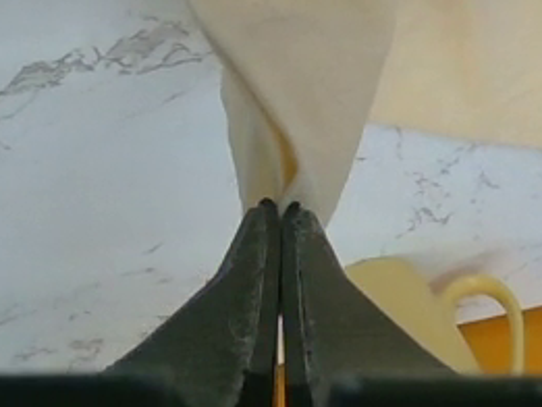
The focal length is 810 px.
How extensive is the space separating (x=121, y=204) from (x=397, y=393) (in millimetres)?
283

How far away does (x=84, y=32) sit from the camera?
256 millimetres

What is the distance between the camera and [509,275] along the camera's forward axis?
17.92 inches

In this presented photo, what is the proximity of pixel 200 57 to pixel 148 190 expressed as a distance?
0.060m

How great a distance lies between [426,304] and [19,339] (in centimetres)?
18.6

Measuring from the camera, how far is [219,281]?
113 mm

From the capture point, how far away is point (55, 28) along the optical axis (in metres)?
0.251

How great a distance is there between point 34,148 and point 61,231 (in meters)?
0.041

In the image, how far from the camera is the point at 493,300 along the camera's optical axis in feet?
1.532

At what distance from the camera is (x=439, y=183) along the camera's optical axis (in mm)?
377

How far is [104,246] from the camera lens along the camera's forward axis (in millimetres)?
322

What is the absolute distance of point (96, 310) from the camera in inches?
13.58

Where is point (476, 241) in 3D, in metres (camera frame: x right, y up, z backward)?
(0.106, -0.019, -0.420)

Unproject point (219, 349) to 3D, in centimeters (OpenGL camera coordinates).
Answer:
(-0.6, -1.6, -8.9)

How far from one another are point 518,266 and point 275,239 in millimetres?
349

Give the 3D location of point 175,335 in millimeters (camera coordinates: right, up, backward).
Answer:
(-11, -15, -94)

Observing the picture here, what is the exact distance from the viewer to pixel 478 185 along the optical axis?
390 mm

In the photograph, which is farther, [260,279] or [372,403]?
[260,279]

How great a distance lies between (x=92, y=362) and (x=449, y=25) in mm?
210
